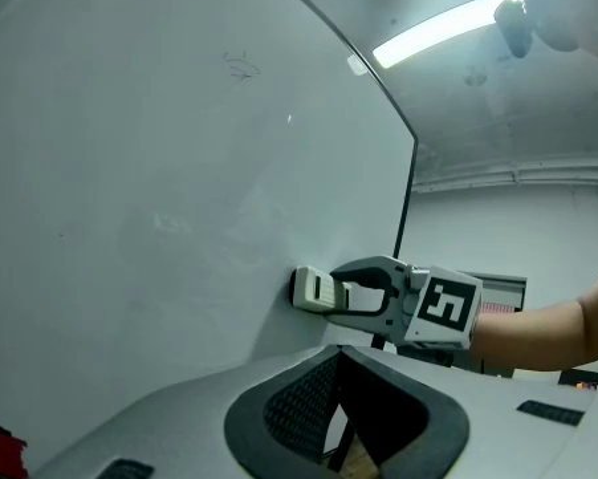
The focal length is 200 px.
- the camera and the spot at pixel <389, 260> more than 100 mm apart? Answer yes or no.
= Yes
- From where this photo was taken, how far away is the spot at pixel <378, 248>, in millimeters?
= 394
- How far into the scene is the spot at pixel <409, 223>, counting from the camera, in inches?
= 93.2
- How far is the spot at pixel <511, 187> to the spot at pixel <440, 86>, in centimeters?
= 132.8
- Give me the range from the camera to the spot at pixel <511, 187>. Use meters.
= 1.404
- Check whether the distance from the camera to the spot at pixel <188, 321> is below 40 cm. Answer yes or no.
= Yes
